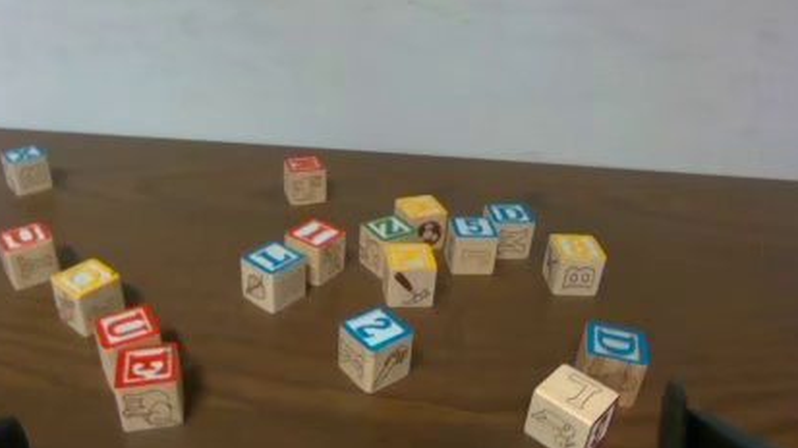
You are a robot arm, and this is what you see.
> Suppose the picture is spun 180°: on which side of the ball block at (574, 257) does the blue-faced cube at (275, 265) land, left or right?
right
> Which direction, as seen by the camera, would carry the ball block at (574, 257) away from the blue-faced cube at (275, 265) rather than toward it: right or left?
right
